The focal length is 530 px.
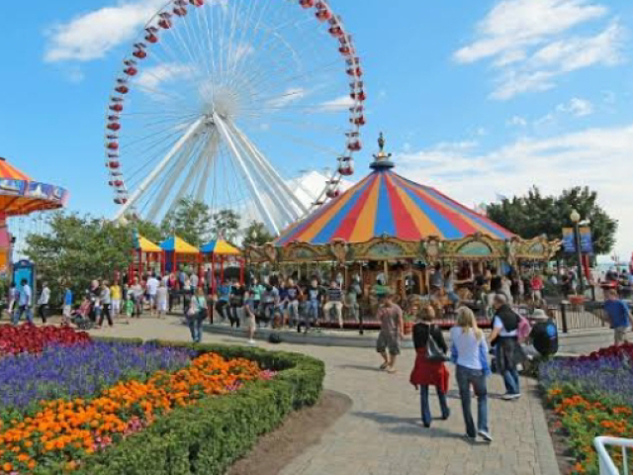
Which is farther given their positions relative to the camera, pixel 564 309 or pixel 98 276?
pixel 98 276

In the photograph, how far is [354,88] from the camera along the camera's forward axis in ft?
84.3

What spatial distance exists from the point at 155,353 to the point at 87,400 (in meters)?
2.51

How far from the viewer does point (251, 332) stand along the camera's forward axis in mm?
11969

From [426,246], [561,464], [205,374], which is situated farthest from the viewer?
[426,246]

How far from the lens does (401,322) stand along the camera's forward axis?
8.54m

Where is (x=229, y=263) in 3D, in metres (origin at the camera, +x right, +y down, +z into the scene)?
(-5.09, 1.54, 30.94)

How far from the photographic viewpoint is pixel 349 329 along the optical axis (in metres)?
13.5

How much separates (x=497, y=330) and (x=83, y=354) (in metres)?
5.82

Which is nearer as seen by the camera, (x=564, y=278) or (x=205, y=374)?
(x=205, y=374)

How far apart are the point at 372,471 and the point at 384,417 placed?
172 cm

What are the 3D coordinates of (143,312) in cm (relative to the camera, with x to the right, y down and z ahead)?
(-668, 289, 2036)

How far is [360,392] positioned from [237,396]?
2.73 m

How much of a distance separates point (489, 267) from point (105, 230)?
14.6m

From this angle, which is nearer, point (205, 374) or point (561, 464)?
point (561, 464)

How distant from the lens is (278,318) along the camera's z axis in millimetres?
13422

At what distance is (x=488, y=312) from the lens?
44.3 feet

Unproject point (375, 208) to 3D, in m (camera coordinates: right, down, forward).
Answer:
(1.97, -0.97, 17.58)

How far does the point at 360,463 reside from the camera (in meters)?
4.77

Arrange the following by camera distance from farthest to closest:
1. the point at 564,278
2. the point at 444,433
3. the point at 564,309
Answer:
the point at 564,278 → the point at 564,309 → the point at 444,433

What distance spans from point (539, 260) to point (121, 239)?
51.6 feet

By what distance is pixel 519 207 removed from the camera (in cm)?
4041

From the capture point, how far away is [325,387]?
7879 millimetres
